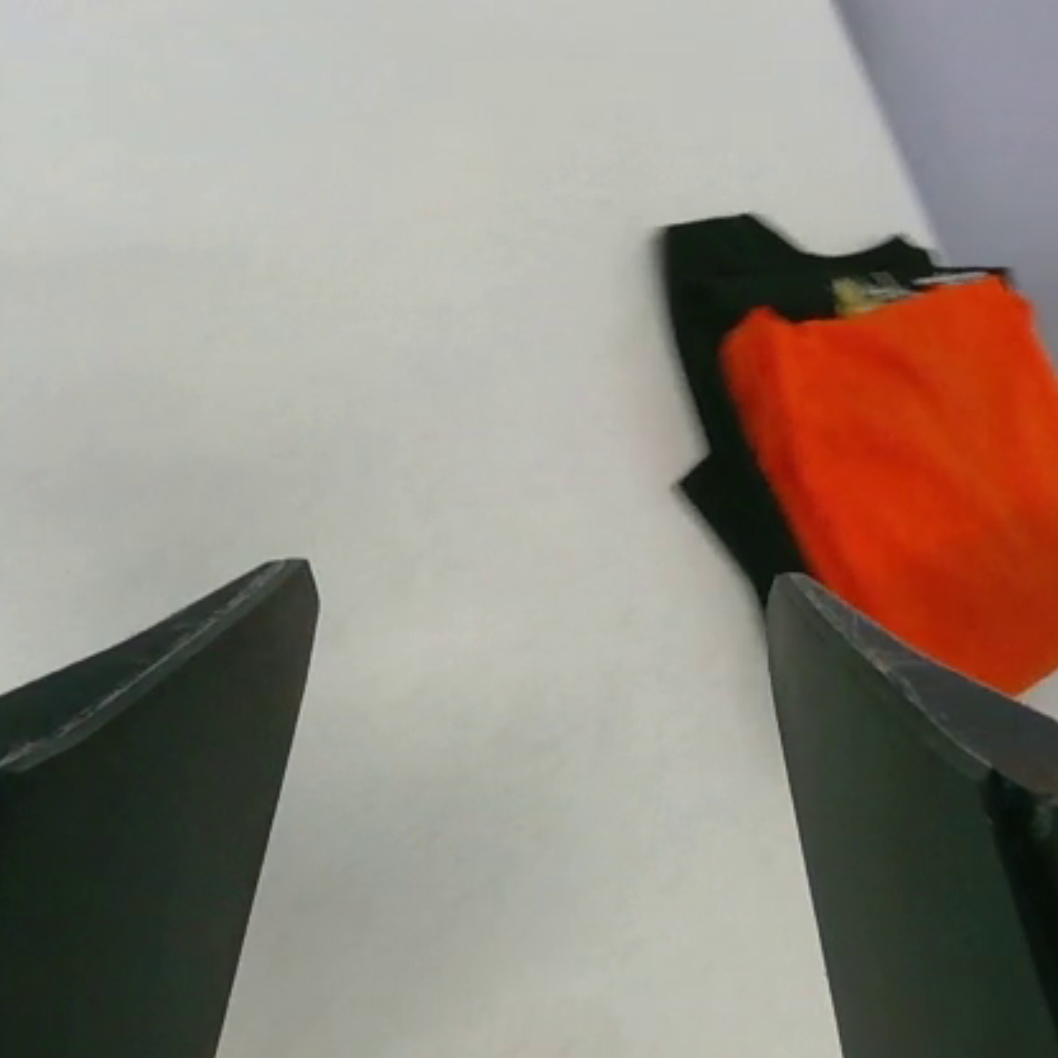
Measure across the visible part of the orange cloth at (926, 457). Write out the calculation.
Real span ≈ 19.6 cm
Endpoints: (863, 314), (1028, 686)
Apparent span = sqrt((1028 - 863)^2 + (686 - 314)^2) = 407 px
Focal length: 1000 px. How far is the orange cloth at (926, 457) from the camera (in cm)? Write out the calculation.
Distance = focal length * real span / apparent span = 1000 * 19.6 / 407 = 48.2 cm
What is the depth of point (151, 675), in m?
0.10
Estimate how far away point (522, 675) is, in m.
0.38
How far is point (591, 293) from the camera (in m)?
0.46
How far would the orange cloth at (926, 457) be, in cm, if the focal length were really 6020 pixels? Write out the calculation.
Distance = focal length * real span / apparent span = 6020 * 19.6 / 407 = 289.9 cm
